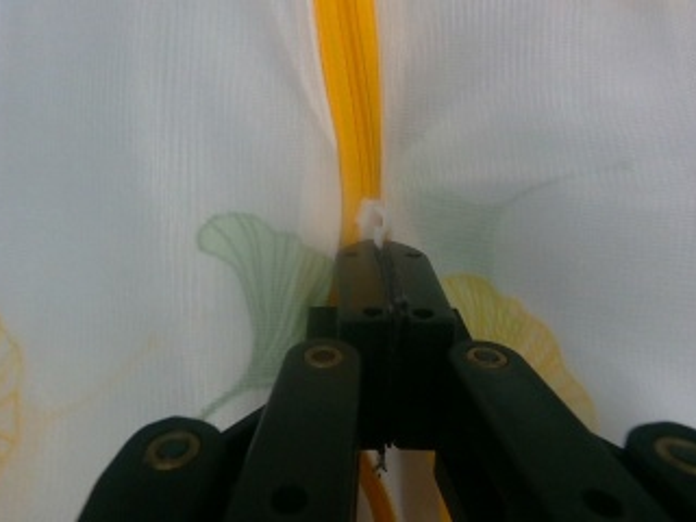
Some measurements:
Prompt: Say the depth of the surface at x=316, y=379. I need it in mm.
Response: about 66 millimetres

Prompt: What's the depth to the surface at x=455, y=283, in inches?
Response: about 5.0 inches

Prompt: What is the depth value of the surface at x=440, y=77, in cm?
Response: about 12.9 centimetres

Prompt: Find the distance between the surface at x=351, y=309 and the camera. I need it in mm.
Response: about 80 millimetres

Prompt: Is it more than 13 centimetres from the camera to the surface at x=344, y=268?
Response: no

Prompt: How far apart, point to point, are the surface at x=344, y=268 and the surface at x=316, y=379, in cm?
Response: about 3.2 centimetres

